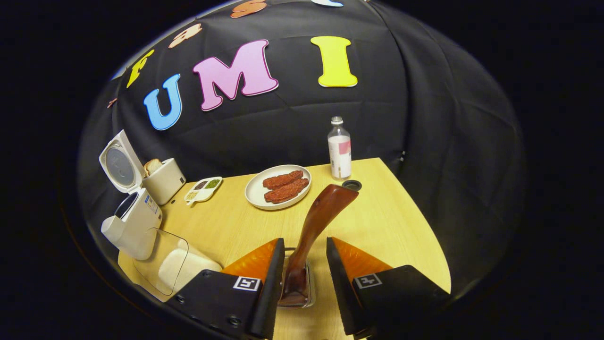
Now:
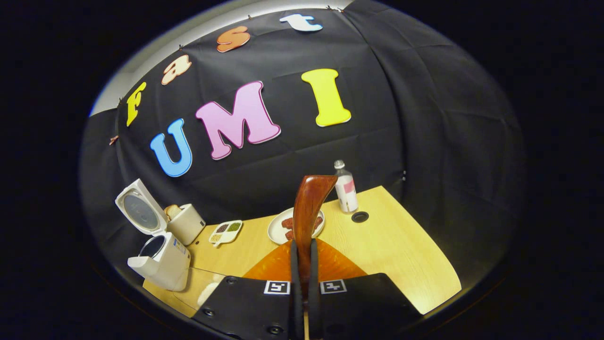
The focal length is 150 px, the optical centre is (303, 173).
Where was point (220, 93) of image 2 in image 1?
[222, 50]
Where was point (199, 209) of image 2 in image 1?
[181, 165]
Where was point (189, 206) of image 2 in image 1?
[171, 160]
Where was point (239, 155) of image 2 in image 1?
[230, 107]
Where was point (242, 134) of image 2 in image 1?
[237, 86]
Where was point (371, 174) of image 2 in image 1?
[368, 145]
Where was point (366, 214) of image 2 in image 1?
[359, 184]
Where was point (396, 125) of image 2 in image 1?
[403, 102]
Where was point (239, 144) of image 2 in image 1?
[232, 96]
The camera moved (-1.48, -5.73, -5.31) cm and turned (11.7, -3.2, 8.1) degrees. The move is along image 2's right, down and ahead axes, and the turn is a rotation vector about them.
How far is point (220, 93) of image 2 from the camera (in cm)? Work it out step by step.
In image 1: (222, 50)
Lens distortion: too large to triangulate
Estimated depth ≈ 51.6 cm
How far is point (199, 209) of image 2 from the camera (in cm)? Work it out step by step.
In image 1: (181, 165)
Lens distortion: too large to triangulate
Estimated depth ≈ 71.2 cm
